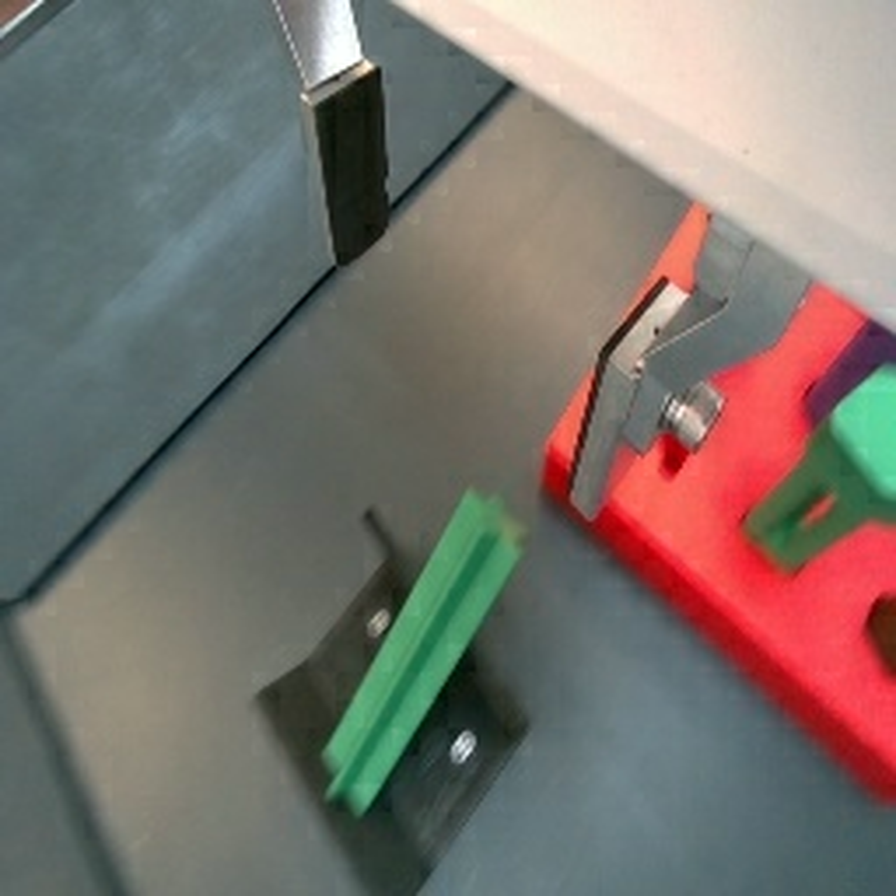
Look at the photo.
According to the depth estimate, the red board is 28 centimetres from the camera.
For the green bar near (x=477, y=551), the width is 3 centimetres.
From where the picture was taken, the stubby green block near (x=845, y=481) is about 21 centimetres away.
